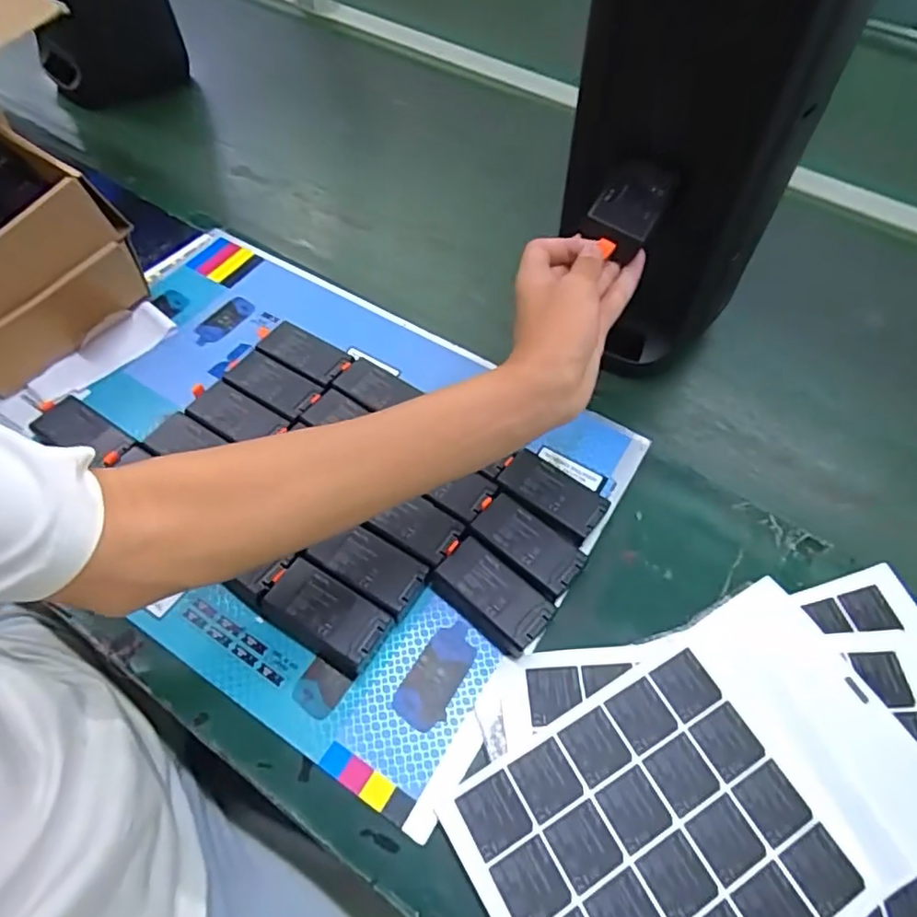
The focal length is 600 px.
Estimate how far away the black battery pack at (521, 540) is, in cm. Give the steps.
Edges: (485, 509), (573, 581)
True size: about 9.1 cm
Size in the image = sqrt((573 - 485)^2 + (581 - 509)^2) = 114 px
Distance from the camera = focal length * true size / size in the image = 600 * 9.1 / 114 = 47.9 cm
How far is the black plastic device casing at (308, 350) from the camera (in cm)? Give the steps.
Edges: (268, 334), (339, 373)
True size: about 7.8 cm
Size in the image = sqrt((339 - 268)^2 + (373 - 334)^2) = 81 px
Distance from the camera = focal length * true size / size in the image = 600 * 7.8 / 81 = 57.8 cm
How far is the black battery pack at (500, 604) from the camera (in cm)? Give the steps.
Edges: (447, 557), (537, 638)
True size: about 9.2 cm
Size in the image = sqrt((537 - 447)^2 + (638 - 557)^2) = 121 px
Distance from the camera = focal length * true size / size in the image = 600 * 9.2 / 121 = 45.6 cm
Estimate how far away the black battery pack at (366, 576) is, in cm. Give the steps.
Edges: (310, 548), (406, 612)
True size: about 9.0 cm
Size in the image = sqrt((406 - 310)^2 + (612 - 548)^2) = 115 px
Distance from the camera = focal length * true size / size in the image = 600 * 9.0 / 115 = 47.0 cm
